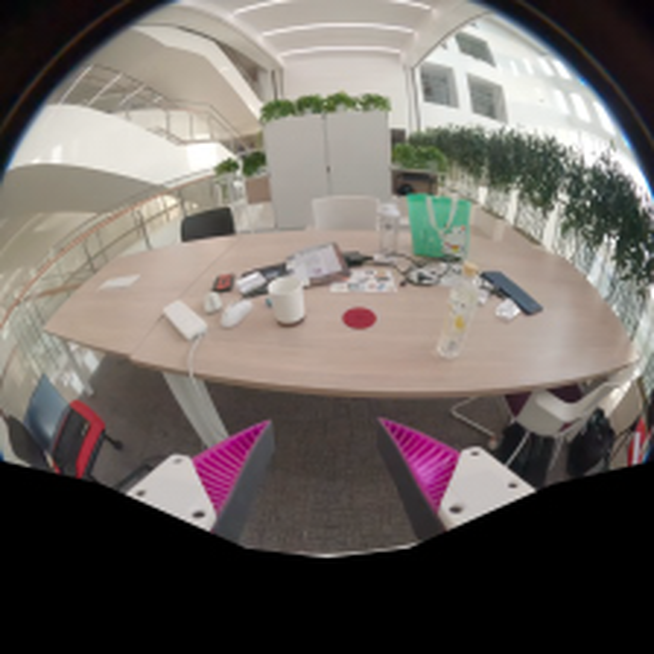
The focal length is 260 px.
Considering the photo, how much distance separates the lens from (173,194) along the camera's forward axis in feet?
11.952

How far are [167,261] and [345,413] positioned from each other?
4.299 ft

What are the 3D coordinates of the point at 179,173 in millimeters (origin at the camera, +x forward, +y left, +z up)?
(3590, 2814, 2897)

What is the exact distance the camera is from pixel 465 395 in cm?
48.8

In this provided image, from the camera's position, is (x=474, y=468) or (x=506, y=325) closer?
(x=474, y=468)

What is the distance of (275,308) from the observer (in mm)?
647

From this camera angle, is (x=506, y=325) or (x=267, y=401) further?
(x=267, y=401)

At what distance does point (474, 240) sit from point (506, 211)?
2.874 metres

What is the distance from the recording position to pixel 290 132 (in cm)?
248.7

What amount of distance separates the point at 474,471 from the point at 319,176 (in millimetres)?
3403

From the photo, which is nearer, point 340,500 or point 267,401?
point 340,500

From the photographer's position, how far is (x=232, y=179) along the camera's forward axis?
3.016 m

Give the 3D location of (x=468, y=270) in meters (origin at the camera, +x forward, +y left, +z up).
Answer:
(0.430, -0.272, 0.107)

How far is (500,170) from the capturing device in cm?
258.2

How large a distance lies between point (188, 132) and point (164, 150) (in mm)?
910

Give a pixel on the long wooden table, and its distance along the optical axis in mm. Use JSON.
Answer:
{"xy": [176, 343], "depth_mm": 660}

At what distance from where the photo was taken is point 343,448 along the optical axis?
112.4cm

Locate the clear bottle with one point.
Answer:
(454,322)

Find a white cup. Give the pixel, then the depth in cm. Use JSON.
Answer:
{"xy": [287, 299], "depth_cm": 61.6}

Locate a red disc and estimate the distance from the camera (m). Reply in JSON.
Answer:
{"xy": [360, 316], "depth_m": 0.700}

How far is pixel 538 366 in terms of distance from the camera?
0.486m

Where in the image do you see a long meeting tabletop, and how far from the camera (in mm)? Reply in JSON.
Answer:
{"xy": [351, 345], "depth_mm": 613}
